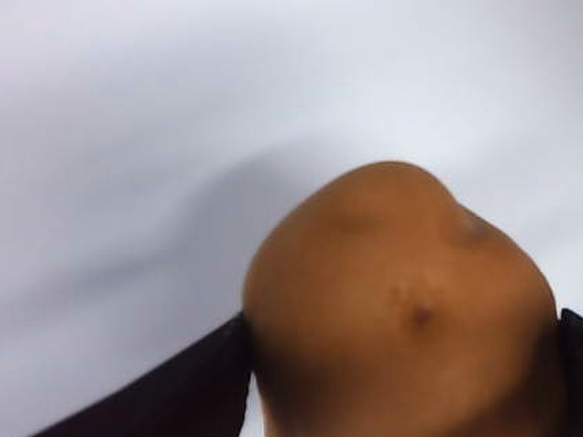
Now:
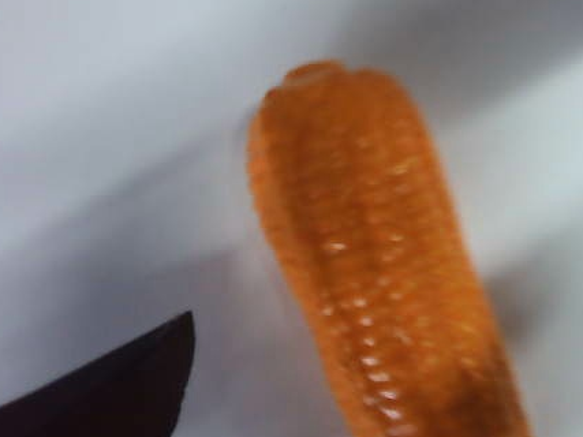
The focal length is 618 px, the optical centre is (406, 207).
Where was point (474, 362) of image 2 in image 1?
on the gripper
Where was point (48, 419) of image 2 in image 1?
on the gripper
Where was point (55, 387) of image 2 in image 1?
on the gripper
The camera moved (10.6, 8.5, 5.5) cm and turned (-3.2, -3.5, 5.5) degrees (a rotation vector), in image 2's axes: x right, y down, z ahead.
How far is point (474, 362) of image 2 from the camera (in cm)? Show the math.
Match in image 1: it moves with the camera, so can't triangulate
Depth by eye ≈ 10.5 cm
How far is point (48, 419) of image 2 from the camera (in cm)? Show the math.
Match in image 1: it moves with the camera, so can't triangulate
Depth by eye ≈ 8.7 cm
